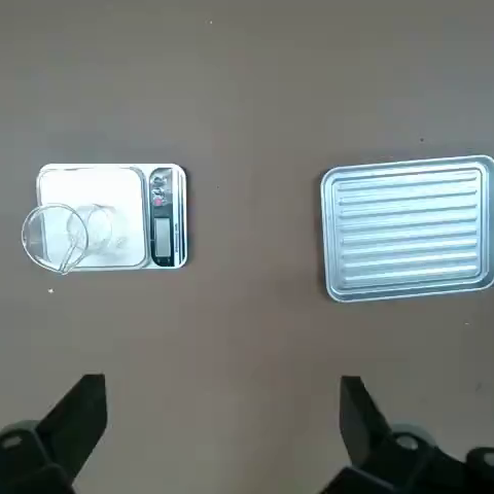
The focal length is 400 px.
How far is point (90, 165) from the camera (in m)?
0.56
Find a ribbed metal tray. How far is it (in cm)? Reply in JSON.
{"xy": [411, 226], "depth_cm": 58.7}
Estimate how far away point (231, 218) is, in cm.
58.3
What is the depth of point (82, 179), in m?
0.56
